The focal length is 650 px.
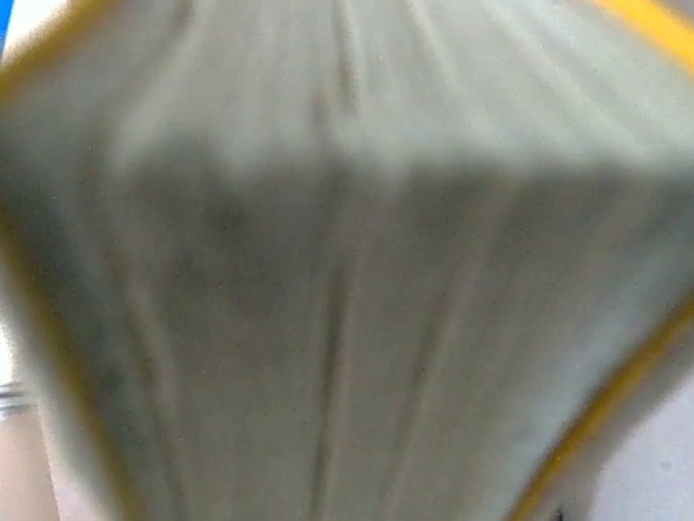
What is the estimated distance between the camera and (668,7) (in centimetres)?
23.7

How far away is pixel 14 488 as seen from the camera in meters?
0.83

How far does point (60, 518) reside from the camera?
32.18 inches

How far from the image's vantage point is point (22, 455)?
0.86 metres

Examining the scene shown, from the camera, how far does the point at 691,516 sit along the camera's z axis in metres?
0.23

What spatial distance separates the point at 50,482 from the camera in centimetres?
86.1

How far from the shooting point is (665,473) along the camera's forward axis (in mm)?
236
